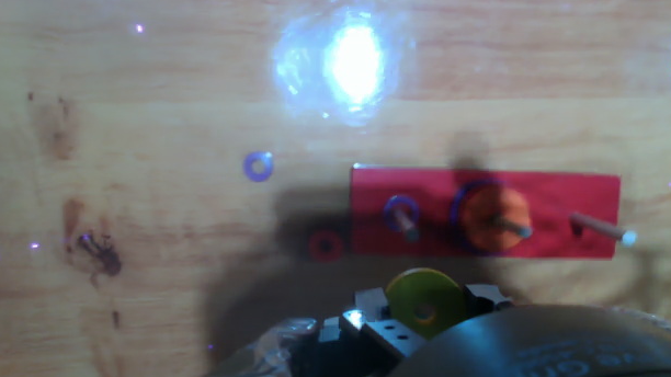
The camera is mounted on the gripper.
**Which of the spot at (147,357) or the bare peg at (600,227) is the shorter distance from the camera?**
the bare peg at (600,227)

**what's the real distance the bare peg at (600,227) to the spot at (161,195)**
27.7 centimetres

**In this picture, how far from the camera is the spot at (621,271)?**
34.9 centimetres

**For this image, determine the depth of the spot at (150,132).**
32.9 centimetres

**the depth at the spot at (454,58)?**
32.8 centimetres

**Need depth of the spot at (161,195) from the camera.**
33.4 centimetres

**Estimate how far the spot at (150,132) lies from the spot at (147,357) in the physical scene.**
15.7 centimetres

